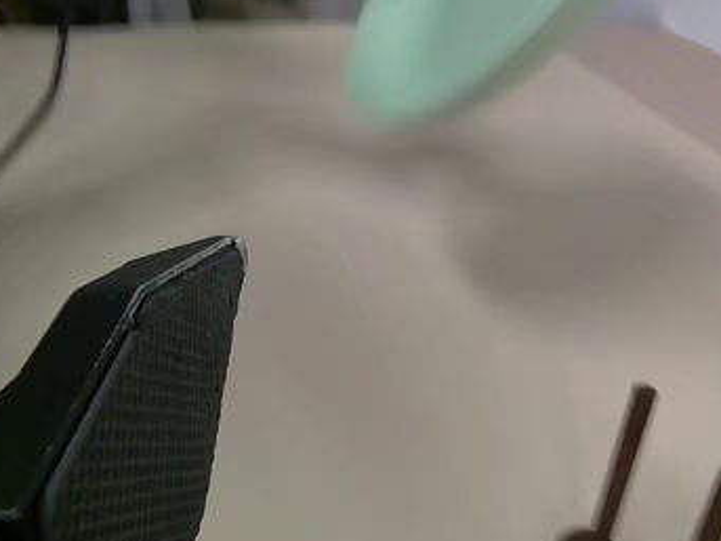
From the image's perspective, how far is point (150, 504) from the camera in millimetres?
76

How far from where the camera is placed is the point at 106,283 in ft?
0.267

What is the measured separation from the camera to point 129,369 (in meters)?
0.073

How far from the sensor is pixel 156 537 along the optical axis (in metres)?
0.078

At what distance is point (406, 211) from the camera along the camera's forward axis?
51.2 centimetres

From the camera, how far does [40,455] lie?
0.063 m

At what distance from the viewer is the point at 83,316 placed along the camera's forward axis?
0.249 ft

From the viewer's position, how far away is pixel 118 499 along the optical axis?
71 mm

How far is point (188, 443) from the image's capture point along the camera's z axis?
8.5cm
